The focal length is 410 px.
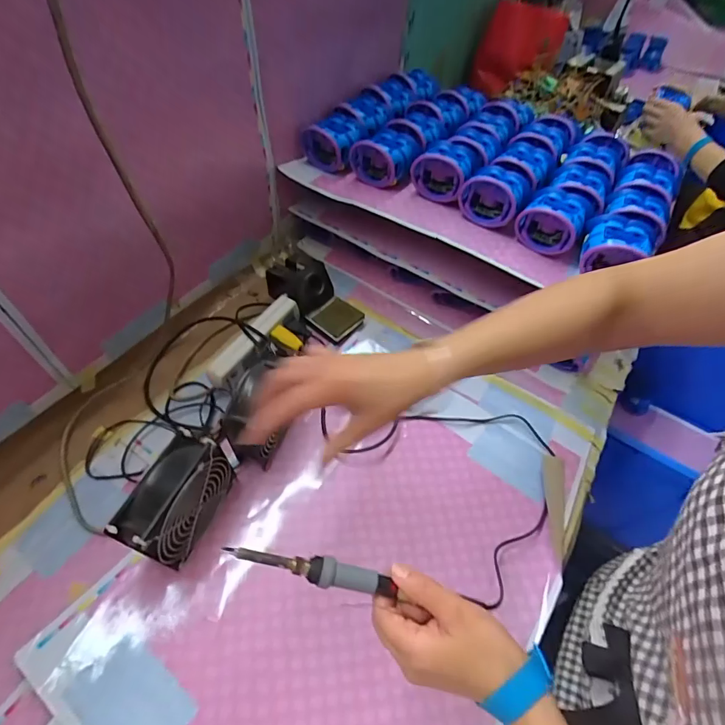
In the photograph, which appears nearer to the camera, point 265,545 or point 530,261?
point 265,545

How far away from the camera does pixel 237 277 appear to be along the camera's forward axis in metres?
0.699

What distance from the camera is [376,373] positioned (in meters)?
0.317

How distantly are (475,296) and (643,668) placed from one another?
0.467 meters

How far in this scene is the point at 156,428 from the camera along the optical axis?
1.823 ft

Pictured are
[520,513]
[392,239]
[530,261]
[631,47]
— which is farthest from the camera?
[631,47]

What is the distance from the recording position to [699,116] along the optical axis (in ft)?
3.507

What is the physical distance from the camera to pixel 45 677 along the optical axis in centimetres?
38.8

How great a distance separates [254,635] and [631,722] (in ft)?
1.105

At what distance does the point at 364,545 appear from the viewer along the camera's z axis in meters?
0.483

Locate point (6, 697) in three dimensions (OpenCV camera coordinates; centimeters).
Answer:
(-33.8, 31.8, 38.8)

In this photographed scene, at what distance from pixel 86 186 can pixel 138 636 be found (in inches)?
18.43

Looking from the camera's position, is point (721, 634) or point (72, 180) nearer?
point (721, 634)

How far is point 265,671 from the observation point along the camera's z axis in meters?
0.411

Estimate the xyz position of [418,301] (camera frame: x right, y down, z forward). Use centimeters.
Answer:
(9.7, -10.5, 70.6)

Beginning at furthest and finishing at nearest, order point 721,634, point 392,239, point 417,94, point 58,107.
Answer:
point 417,94
point 392,239
point 58,107
point 721,634

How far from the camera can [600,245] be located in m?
0.526

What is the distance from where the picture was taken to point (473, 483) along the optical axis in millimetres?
539

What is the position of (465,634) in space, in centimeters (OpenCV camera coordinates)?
(7.3, 19.3, 28.9)

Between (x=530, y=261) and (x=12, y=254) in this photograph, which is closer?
(x=12, y=254)

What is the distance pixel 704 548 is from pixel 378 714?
1.133ft

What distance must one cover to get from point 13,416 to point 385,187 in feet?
1.942

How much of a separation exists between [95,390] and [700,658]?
65.6cm
